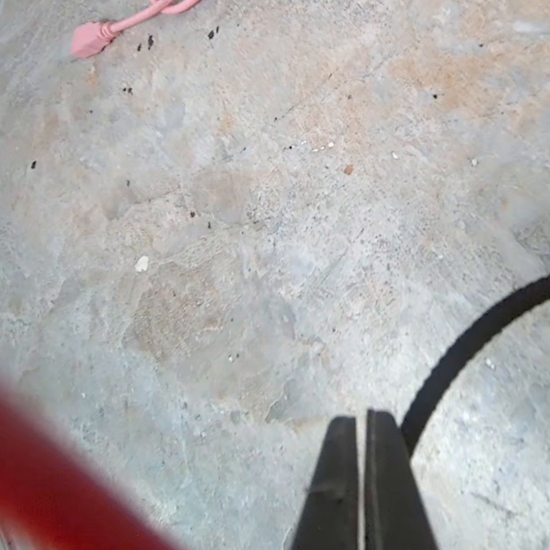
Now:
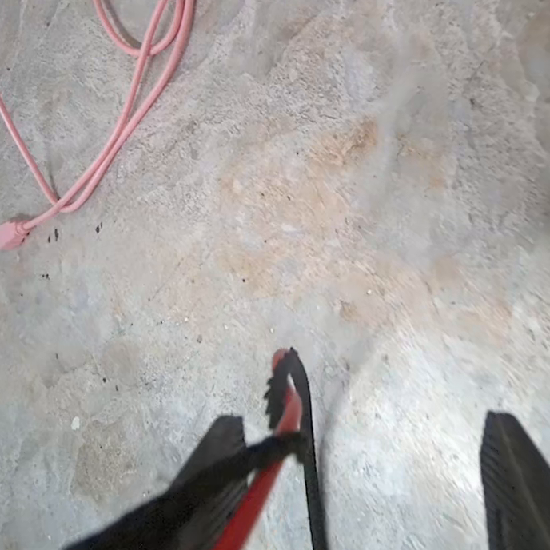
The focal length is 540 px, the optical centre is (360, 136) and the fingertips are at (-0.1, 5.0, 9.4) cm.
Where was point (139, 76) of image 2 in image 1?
out of view
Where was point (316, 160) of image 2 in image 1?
out of view
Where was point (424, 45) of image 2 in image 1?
out of view
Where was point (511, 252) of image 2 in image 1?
out of view
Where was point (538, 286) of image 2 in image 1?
out of view
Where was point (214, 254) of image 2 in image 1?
[390, 63]
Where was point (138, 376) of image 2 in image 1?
[244, 212]
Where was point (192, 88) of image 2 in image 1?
out of view
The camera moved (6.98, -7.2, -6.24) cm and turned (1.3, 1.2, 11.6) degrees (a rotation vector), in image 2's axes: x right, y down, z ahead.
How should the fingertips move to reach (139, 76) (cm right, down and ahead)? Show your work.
Same point in image 1: out of view, so can't triangulate
Estimated depth: about 28.7 cm
Right of the camera: about -11.7 cm
Down from the camera: about -3.0 cm
Offset = (right, down, depth) - fingertips = (-11.7, -3.0, 28.7) - (-0.1, 5.0, 9.4) = (-11.6, -8.0, 19.3) cm
Between the fingers? no
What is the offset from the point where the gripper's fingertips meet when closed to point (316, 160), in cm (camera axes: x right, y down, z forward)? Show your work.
Same point in image 1: out of view, so can't triangulate
Estimated depth: about 22.2 cm
Right of the camera = (x - centre x) * depth / focal length = (316 - 360) * 22.2 / 540 = -1.8 cm
Down from the camera = (y - centre y) * depth / focal length = (160 - 136) * 22.2 / 540 = 1.0 cm
Offset = (right, down, depth) - fingertips = (-1.8, 1.0, 22.2) - (-0.1, 5.0, 9.4) = (-1.7, -4.0, 12.8) cm
Between the fingers? no
